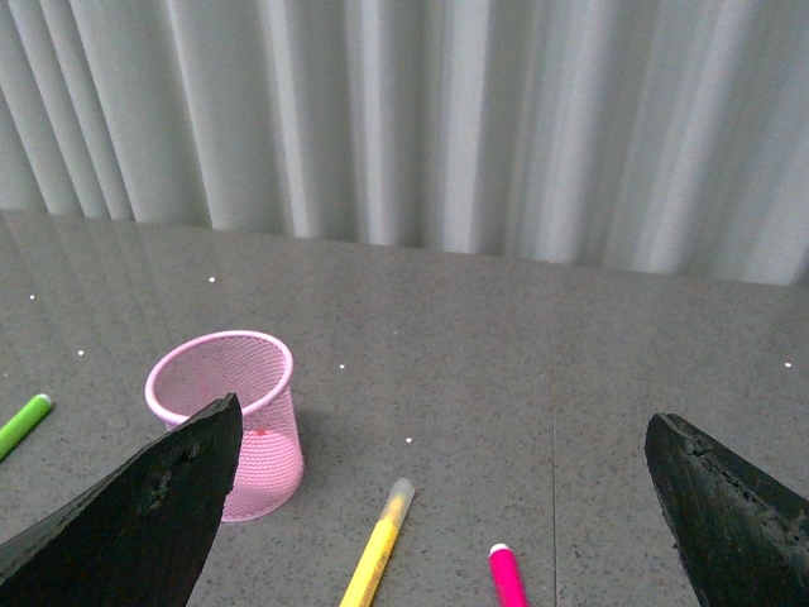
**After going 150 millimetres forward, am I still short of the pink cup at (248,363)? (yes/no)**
yes

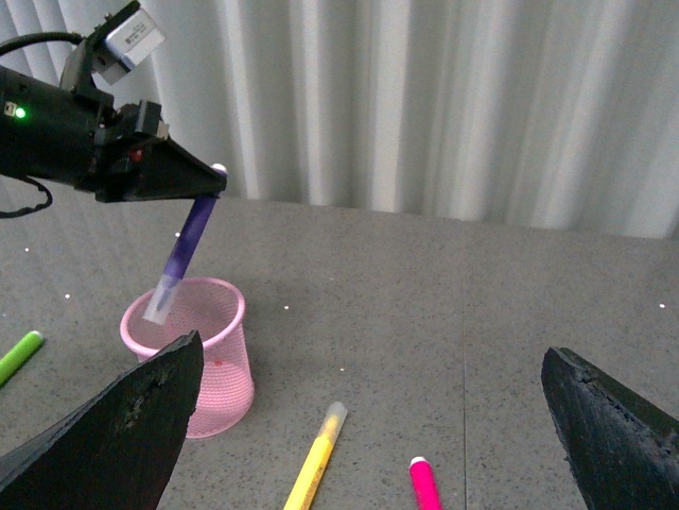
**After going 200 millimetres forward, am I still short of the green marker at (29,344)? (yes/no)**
yes

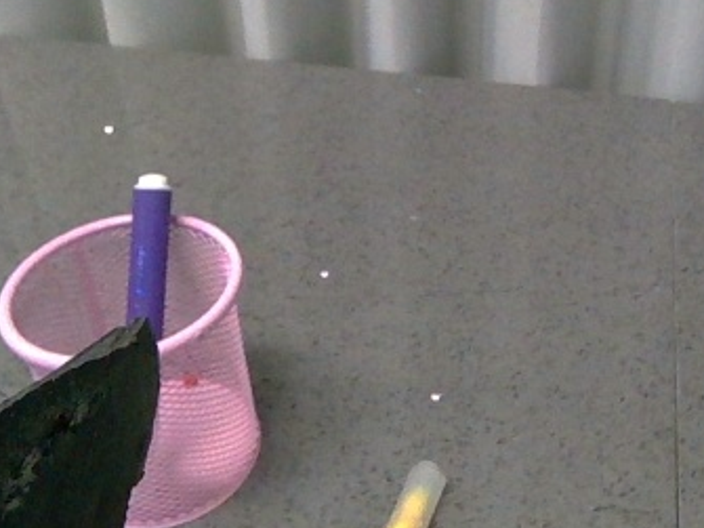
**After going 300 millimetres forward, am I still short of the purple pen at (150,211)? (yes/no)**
no

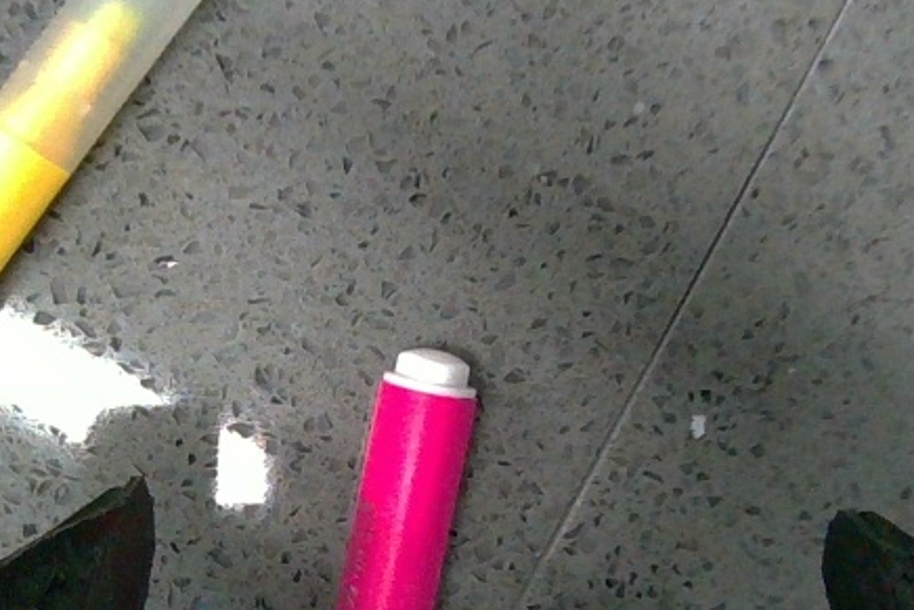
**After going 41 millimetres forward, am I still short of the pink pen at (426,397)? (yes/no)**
no

